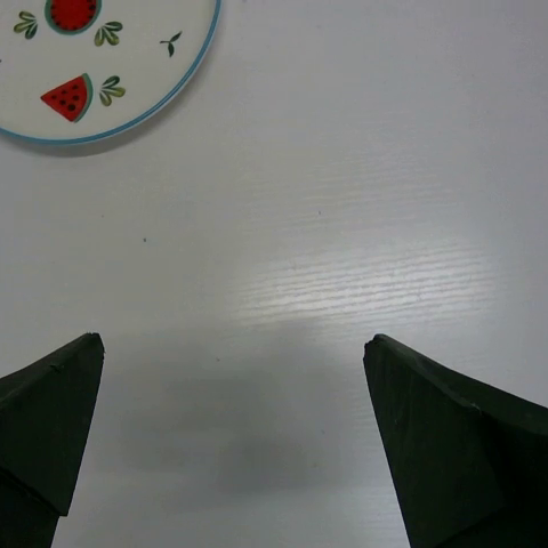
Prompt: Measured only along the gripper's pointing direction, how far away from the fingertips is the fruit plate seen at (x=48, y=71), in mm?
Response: Around 238 mm.

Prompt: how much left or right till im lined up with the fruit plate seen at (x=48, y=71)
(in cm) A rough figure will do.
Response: 13 cm left.

